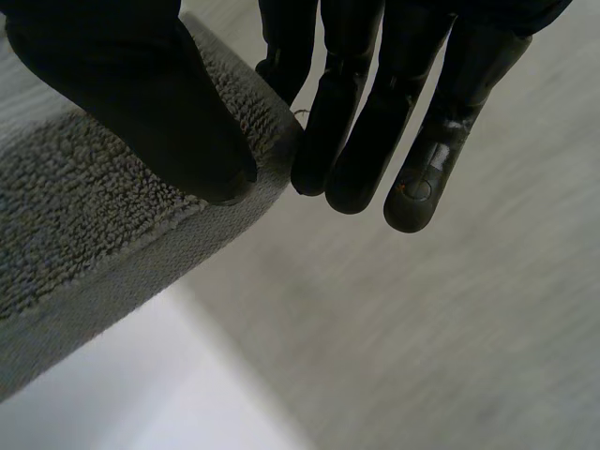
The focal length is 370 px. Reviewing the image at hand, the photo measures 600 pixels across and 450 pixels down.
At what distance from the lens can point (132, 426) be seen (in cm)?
33.2

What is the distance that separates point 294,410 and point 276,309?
15.1 centimetres

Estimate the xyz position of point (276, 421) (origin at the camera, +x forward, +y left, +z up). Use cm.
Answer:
(50.3, 2.8, -27.3)

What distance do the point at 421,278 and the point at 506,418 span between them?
0.214 meters

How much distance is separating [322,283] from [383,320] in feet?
0.319

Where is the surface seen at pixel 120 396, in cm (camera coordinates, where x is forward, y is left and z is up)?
(34.0, 16.4, -16.2)

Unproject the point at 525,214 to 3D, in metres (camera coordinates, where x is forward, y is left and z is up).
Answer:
(0.467, -0.292, 0.010)

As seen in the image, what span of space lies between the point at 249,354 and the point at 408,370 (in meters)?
0.228

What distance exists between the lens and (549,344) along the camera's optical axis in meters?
0.467

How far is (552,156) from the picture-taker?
0.461 metres

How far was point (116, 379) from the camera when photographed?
1.133 ft

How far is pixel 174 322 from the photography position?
18.09 inches

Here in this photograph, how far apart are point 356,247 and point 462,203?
14.9 centimetres

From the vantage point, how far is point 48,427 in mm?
306

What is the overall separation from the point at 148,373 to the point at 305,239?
25.8 cm

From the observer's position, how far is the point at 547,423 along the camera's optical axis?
473 millimetres

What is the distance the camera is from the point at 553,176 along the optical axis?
46.1 cm

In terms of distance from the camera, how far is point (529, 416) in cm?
47.7
